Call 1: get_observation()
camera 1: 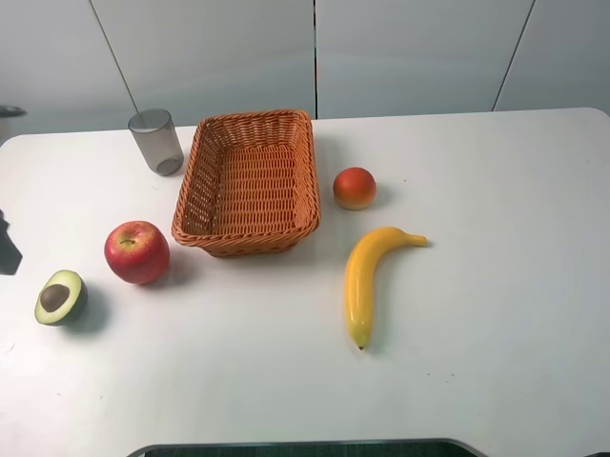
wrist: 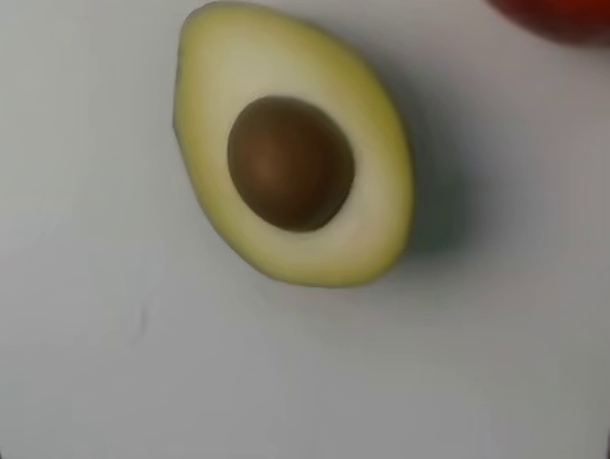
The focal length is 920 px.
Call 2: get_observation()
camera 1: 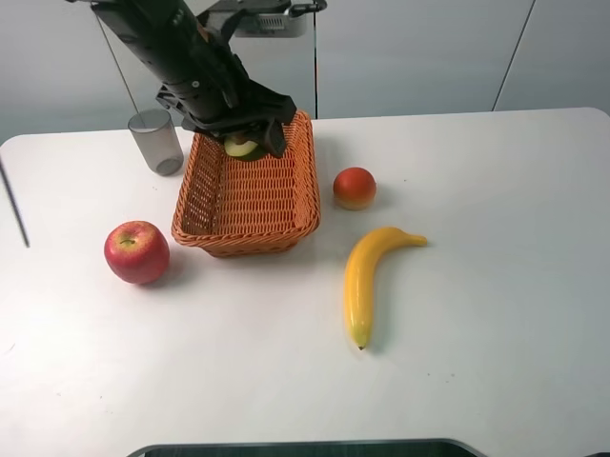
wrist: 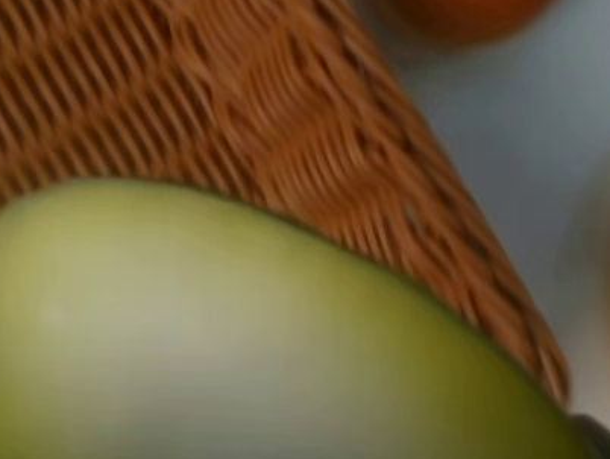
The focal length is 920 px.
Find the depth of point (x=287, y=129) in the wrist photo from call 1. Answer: Roughly 24.9 centimetres from the viewpoint.
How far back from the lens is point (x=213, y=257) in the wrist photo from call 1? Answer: Depth: 29.7 centimetres.
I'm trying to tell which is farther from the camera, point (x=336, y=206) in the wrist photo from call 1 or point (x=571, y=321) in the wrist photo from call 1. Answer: Probably point (x=571, y=321) in the wrist photo from call 1.
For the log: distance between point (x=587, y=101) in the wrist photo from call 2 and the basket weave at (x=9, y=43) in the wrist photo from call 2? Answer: The distance is about 18.2 centimetres.
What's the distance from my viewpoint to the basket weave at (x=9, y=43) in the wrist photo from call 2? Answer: 25.7 centimetres or so.
